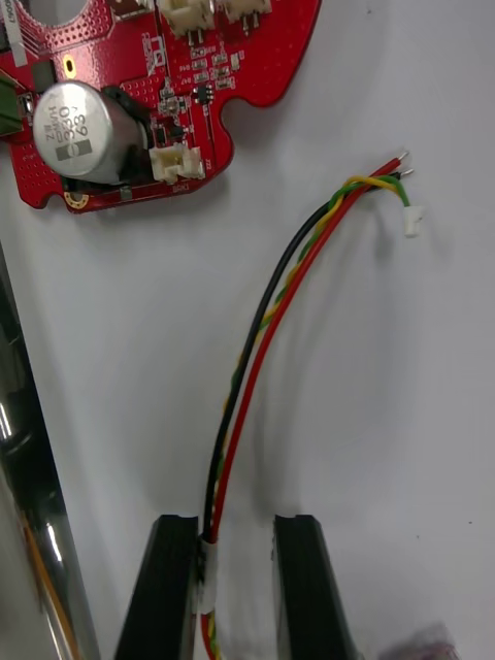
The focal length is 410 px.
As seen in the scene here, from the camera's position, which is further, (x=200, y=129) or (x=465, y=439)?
(x=465, y=439)

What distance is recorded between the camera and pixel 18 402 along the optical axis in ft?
0.355

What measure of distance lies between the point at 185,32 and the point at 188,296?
5.4 centimetres

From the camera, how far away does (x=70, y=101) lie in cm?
6.9

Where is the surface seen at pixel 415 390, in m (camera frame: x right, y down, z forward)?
(0.044, 0.015, 0.101)

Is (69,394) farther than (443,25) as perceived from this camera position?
Yes

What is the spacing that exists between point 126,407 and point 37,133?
0.067 meters

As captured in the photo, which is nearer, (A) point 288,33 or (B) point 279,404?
(A) point 288,33

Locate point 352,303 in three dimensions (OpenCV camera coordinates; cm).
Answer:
(2.7, -0.6, 9.8)

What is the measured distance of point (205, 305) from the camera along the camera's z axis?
0.100 metres

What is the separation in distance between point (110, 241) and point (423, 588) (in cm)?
12.6

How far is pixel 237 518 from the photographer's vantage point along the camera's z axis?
11.3cm

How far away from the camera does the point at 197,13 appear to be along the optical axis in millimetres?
71

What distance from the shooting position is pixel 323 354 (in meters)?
0.101

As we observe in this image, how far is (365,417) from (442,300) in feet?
0.112

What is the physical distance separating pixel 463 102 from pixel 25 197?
100 mm

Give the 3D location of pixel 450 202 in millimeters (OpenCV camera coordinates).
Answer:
(48, -29, 91)

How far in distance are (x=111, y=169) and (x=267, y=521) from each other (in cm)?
9.6

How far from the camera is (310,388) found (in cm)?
10.3

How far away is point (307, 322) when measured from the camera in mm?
99

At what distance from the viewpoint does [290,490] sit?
4.31 inches
